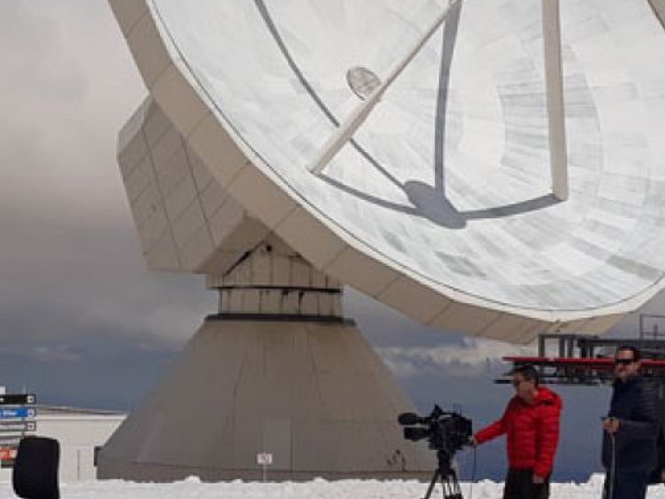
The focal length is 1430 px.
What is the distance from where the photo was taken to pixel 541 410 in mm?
12568

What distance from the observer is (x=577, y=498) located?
69.7ft

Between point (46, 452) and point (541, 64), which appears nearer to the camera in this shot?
point (46, 452)

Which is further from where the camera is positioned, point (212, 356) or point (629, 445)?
point (212, 356)

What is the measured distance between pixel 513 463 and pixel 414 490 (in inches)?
487

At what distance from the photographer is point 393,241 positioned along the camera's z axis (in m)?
20.9

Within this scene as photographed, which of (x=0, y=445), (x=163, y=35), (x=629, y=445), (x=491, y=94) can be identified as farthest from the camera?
(x=0, y=445)

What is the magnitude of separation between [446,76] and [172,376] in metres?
8.83

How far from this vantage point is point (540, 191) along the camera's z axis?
2497cm

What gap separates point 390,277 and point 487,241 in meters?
3.06

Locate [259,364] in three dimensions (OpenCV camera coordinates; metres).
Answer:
(-1.49, 2.34, 29.11)

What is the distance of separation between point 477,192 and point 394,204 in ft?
8.23

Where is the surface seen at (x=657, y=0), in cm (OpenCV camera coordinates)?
(643, -493, 2921)

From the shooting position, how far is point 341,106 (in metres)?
23.0

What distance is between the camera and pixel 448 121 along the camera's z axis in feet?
83.1

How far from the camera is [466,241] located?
22.6m

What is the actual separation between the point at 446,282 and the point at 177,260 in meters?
9.34

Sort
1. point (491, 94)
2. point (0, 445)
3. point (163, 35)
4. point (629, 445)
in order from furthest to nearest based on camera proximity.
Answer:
point (0, 445) → point (491, 94) → point (163, 35) → point (629, 445)

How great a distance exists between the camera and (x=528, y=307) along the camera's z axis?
2147cm

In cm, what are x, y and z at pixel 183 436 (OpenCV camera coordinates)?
(-301, 376, 2869)

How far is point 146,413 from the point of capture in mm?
29496

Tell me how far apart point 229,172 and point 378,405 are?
11206 millimetres

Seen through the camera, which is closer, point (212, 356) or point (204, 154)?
point (204, 154)
